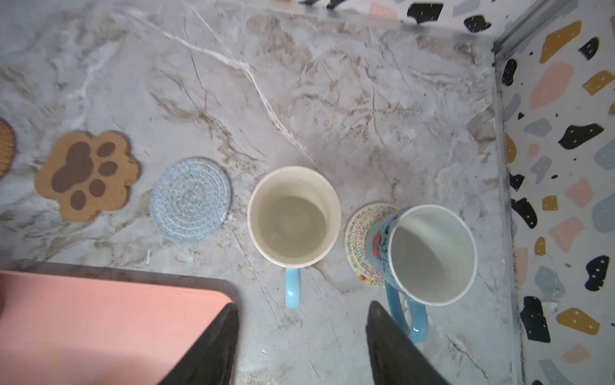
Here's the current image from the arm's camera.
the spot at pixel (163, 15) rearward offset from the cream woven coaster @ (357, 240): 2.3in
the spot at pixel (527, 329)–the spot at pixel (89, 186) distance: 25.7in
the spot at pixel (517, 343) camera depth: 12.9in
farther item, the spot at pixel (527, 329) vs the spot at pixel (104, 343): the spot at pixel (527, 329)
further back: the spot at pixel (324, 42) or the spot at pixel (89, 186): the spot at pixel (324, 42)
the spot at pixel (297, 93) camera distance: 13.3in
spatial distance the cream woven coaster @ (357, 240) to the spot at pixel (163, 15): 17.6in
the spot at pixel (517, 343) to the spot at pixel (297, 93) straight line: 19.3in
